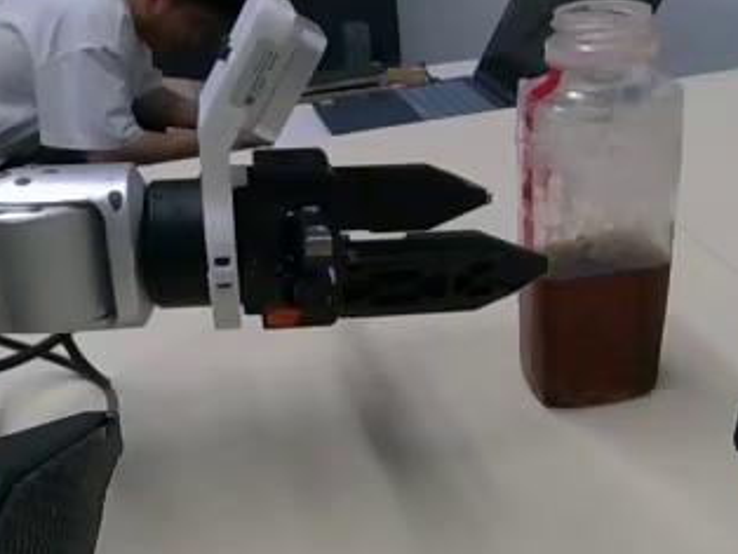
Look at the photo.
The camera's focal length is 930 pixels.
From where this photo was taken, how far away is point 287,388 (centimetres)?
40.6
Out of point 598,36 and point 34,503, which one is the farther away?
point 598,36
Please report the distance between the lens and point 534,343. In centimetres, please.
36.9
